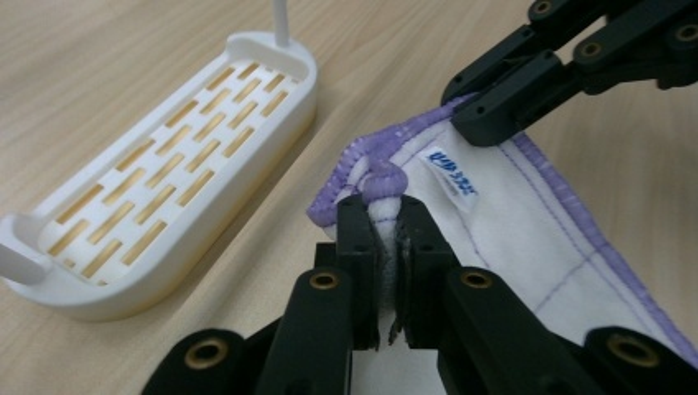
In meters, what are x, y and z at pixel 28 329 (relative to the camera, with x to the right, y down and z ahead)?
(-0.120, 0.051, 0.134)

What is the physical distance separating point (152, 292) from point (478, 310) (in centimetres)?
12.3

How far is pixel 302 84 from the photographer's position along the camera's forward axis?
0.597ft

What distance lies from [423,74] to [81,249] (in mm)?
207

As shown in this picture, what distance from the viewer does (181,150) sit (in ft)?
0.555

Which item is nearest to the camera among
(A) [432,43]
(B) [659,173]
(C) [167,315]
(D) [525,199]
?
(D) [525,199]

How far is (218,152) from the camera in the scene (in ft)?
0.559

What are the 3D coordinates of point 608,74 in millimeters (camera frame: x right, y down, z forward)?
(81, -38, 110)

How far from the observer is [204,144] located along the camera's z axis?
0.565 feet

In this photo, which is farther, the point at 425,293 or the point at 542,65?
the point at 542,65

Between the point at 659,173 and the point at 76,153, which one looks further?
the point at 659,173

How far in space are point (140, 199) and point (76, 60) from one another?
12.5 centimetres

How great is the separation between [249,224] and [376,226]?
0.087 meters

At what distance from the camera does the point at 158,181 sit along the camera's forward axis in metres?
0.159

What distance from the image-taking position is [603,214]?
186 millimetres

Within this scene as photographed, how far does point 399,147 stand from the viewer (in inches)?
4.38

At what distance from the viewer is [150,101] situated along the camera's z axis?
0.200m

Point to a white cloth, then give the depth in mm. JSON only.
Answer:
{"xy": [527, 247], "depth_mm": 101}
